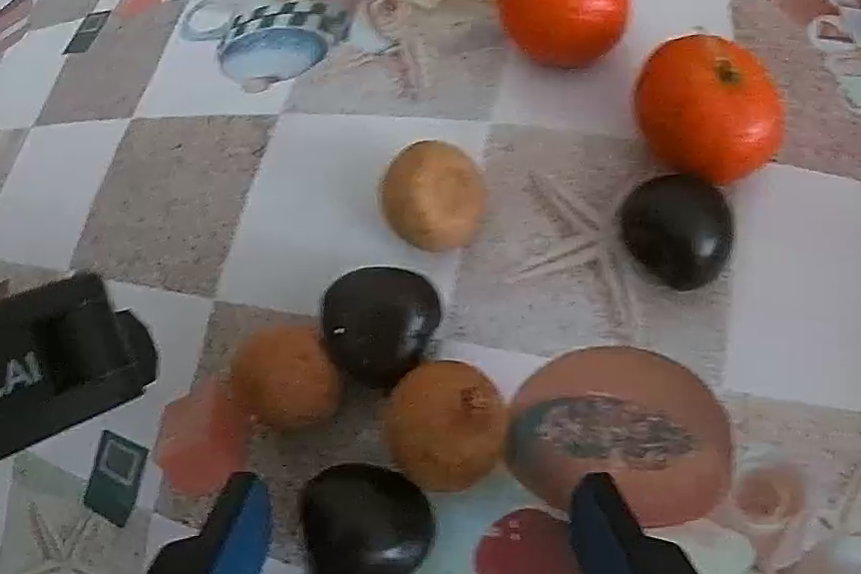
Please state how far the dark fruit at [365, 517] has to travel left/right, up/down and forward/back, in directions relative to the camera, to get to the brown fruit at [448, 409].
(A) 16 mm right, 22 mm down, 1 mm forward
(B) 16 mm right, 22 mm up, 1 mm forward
(B)
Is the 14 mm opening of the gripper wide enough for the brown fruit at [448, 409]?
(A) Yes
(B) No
(B)
